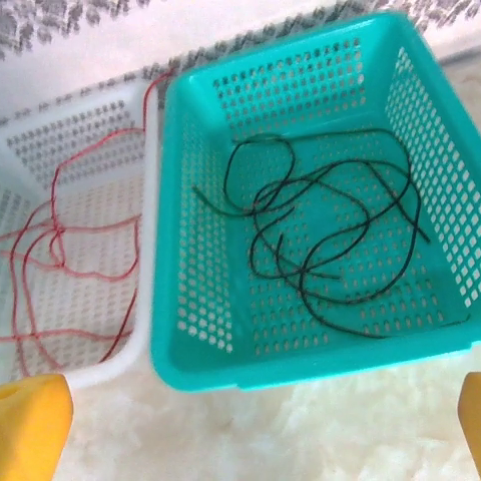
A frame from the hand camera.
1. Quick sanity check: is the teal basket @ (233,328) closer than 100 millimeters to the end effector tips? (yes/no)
no
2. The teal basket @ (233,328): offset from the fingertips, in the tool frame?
27 millimeters to the left, then 154 millimeters down, then 225 millimeters forward
